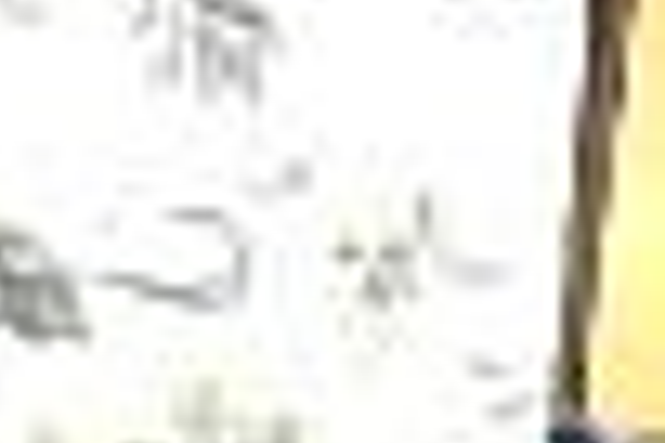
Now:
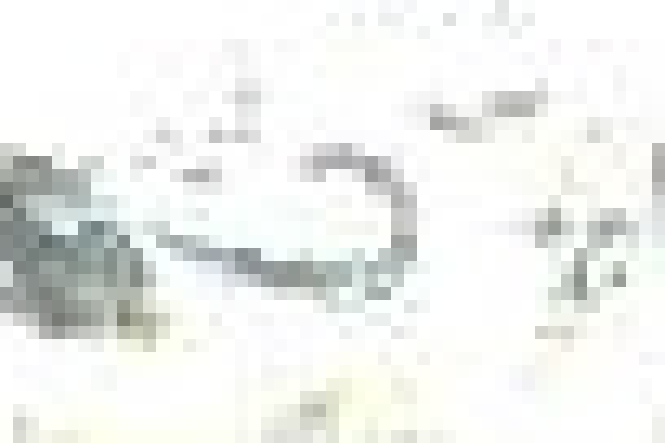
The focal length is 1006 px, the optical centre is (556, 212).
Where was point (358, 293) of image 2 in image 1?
[219, 305]
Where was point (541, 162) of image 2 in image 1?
[329, 208]
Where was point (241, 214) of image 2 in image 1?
[133, 253]
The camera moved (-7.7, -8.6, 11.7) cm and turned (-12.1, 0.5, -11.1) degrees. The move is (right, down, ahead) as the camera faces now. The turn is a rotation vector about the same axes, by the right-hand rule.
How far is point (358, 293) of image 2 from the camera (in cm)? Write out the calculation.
Same point in image 1: (219, 305)
Lens distortion: too large to triangulate
Depth by eye ≈ 24.3 cm
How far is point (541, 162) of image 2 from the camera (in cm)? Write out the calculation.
Same point in image 1: (329, 208)
Lens distortion: small
Corrected for the turn = (329, 208) rotated by (12.1, -0.5, 11.1) degrees = (339, -53)
Shift in y = -53 − 162 = -215 px
Pixels from centre = -53 − 212 = -265 px
Depth = (focal length × move down − pixels from centre × move ahead) ÷ shift = (1006 × (-8.6) − (-265) × 11.7) ÷ (-215) = (-8651.6 − (-3100.5)) ÷ (-215) = -5551.1 ÷ (-215) = 25.8 cm
